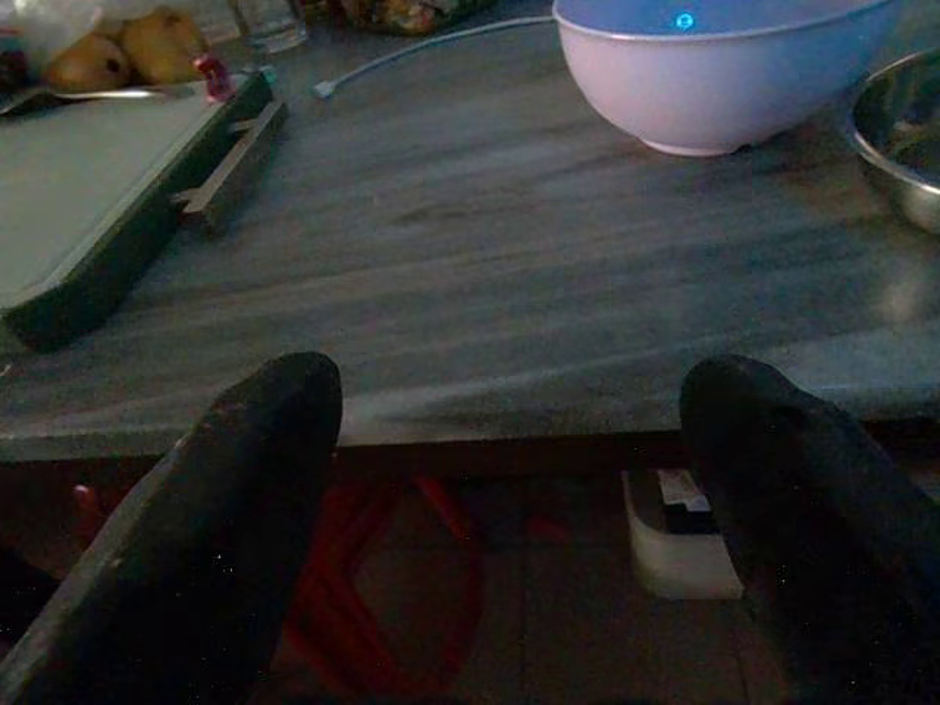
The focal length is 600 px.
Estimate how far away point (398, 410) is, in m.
0.18
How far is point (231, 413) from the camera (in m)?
0.07
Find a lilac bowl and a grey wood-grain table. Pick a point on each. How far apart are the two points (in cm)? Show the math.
Lilac bowl: at (720, 66), depth ≈ 20.3 cm
Grey wood-grain table: at (485, 281), depth ≈ 21.8 cm
Difference in the image plane ≈ 10.8 cm
Depth difference = 21.8 − 20.3 = 1.5 cm
Straight-line distance = √(difference in the image plane² + depth difference²) = √(10.8² + 1.5²) = 10.9 cm
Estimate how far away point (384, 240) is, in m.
0.25
